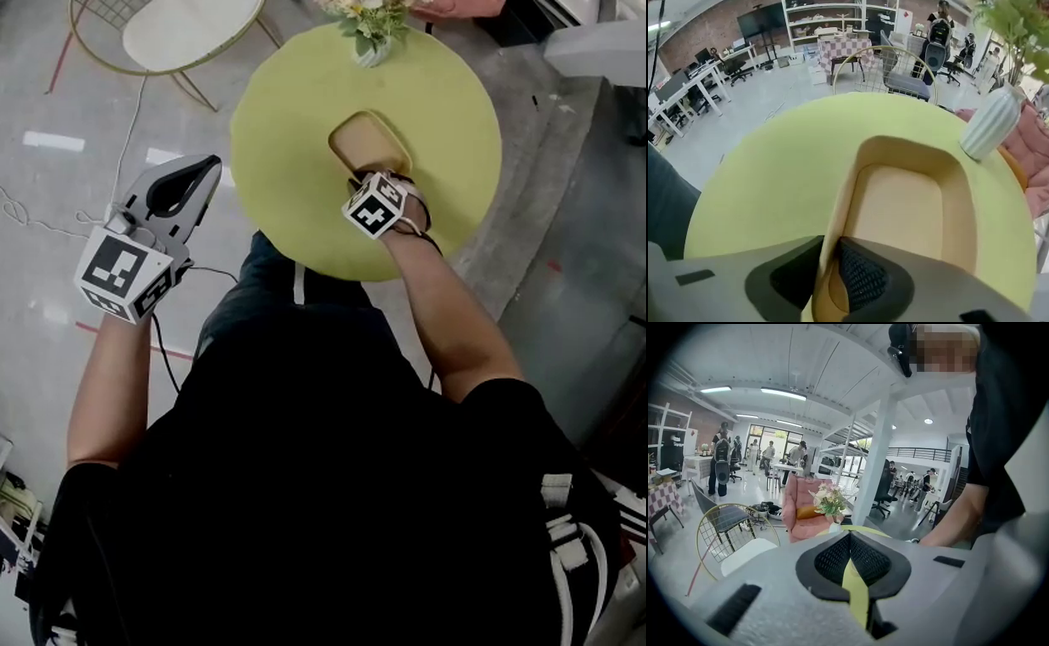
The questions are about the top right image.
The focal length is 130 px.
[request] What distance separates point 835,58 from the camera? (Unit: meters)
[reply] 1.58 m
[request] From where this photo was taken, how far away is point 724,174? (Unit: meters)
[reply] 0.14 m
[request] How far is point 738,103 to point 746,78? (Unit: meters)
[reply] 1.62 m
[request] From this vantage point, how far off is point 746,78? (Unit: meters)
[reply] 2.55 m
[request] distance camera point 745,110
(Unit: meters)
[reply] 1.59 m
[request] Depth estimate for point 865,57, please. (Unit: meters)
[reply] 1.65 m
